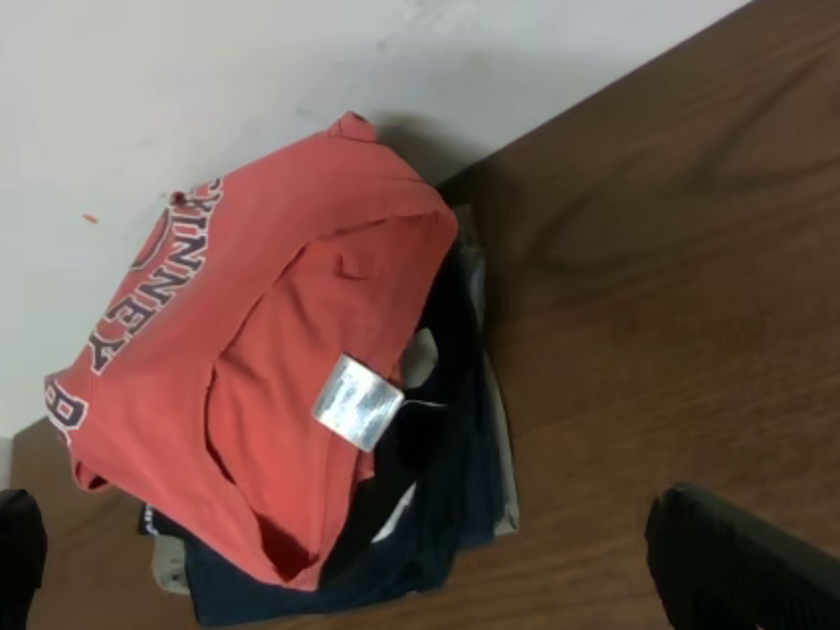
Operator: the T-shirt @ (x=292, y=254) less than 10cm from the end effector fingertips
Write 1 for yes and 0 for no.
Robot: 0
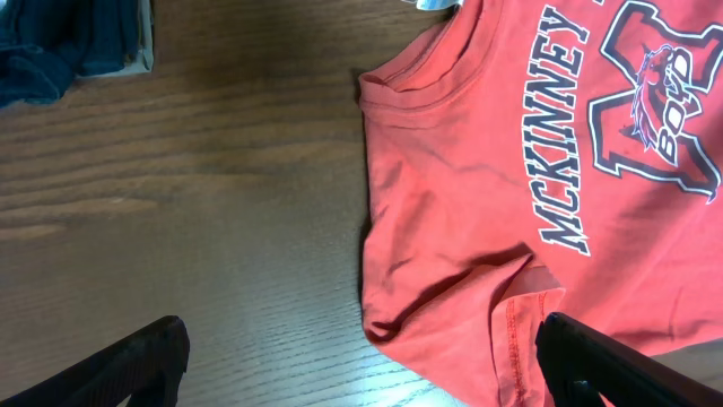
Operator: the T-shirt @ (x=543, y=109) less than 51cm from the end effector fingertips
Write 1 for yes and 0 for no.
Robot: 1
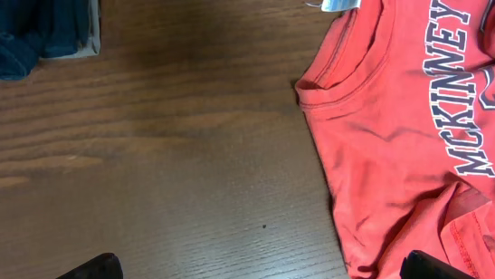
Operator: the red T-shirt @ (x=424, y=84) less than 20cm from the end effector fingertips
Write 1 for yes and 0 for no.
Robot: 0
